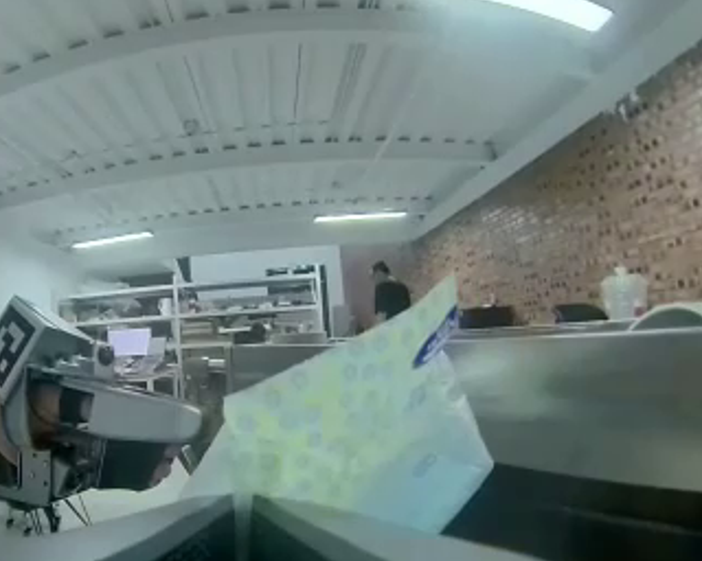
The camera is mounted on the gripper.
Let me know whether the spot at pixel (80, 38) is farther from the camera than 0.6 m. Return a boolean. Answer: True
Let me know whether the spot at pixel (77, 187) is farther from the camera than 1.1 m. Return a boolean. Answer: True
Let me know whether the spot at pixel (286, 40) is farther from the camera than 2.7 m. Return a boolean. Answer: False
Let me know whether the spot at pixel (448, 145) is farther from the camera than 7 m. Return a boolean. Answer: False
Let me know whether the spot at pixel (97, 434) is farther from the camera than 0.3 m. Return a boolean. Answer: False
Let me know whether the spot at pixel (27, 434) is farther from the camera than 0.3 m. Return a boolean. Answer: False
